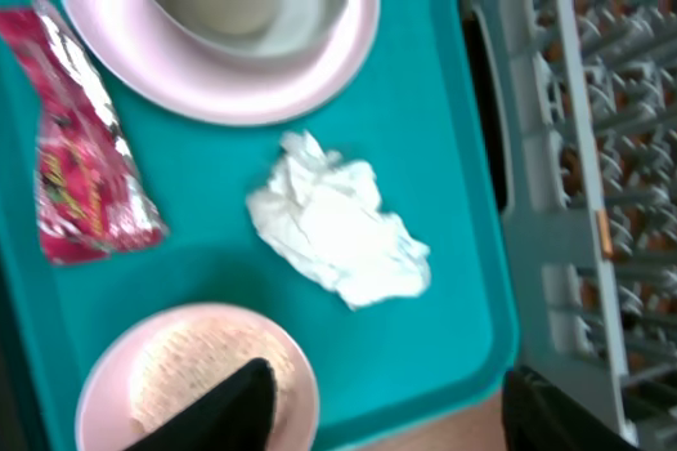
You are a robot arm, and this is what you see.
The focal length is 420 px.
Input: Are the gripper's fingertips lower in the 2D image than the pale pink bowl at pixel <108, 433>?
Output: No.
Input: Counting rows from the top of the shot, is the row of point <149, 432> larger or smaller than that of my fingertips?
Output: Larger.
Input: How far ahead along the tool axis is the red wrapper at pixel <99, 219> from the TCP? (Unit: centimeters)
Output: 14.9 cm.
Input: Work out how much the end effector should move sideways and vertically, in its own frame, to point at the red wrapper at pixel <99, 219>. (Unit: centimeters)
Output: Left by 16.9 cm / down by 2.7 cm.
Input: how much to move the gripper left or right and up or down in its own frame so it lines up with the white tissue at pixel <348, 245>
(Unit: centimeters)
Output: Left by 2.6 cm / down by 4.7 cm.
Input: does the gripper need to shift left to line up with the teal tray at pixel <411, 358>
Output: No.
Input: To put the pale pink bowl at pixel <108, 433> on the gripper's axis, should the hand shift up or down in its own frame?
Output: Down.
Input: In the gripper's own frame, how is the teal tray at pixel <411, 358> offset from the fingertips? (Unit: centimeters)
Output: Right by 1.5 cm / down by 14.6 cm / forward by 16.5 cm.
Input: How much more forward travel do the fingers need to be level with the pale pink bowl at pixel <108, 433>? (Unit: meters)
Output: 0.083 m.
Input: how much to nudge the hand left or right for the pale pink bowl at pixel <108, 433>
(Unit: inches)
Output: Left by 6.0 in.
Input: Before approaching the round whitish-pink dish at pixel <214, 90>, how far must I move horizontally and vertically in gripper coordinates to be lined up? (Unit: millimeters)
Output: Left by 111 mm / up by 38 mm.
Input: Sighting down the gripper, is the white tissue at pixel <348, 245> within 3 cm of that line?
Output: No.
